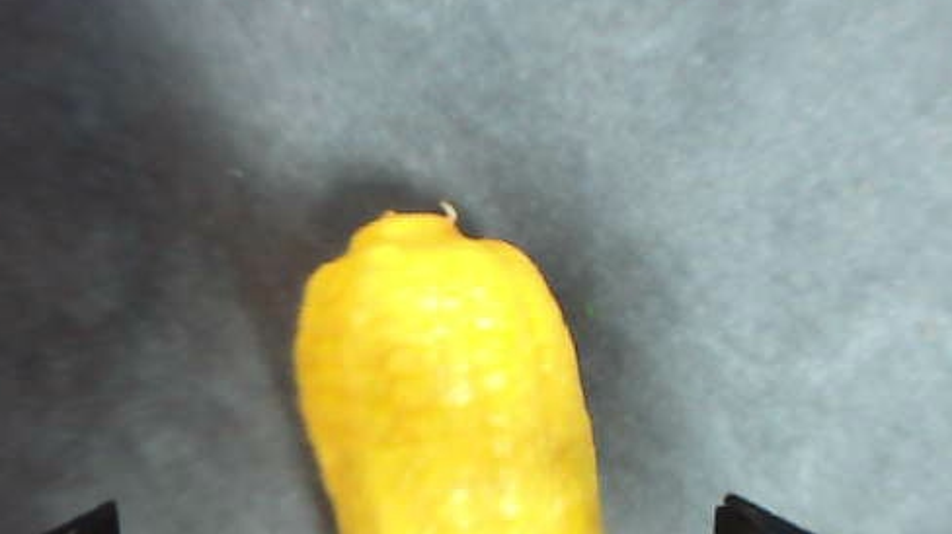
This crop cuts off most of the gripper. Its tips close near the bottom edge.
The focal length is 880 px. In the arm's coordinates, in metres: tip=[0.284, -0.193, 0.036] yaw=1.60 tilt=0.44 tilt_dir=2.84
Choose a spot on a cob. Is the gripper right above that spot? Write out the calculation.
Cob: at (463, 525)
Where the gripper would land: (420, 529)
Gap right in the image ≈ 0.005 m
Gap up in the image ≈ 0.002 m
Image right, in the arm's axes = (cos(yaw), sin(yaw)) = (cos(1.60), sin(1.60)) = (-0.029, 1.000)
Image up, in the arm's axes = (-sin(yaw), cos(yaw)) = (-1.000, -0.029)
Move = gap right × image right + gap up × image up = 0.005 × (-0.029, 1.000) + 0.002 × (-1.000, -0.029) = (-0.002, 0.005) m
New position = tip + move = (0.284, -0.193) + (-0.002, 0.005) = (0.282, -0.188) m
Length of the move = √((-0.002)² + 0.005²) = 0.005 m
Lined up (within 0.02 m)? 0.005 < 0.02, so yes
